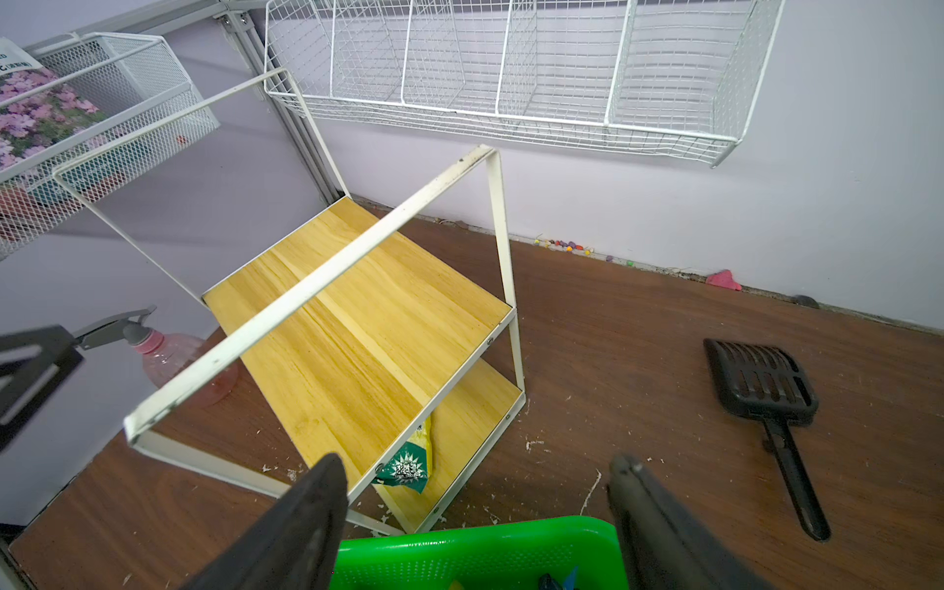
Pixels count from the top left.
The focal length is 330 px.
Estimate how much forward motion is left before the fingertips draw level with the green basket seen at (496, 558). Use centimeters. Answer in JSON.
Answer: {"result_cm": 11.0}
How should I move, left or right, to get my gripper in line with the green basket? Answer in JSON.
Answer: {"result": "right"}
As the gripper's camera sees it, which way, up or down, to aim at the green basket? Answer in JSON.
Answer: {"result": "down"}
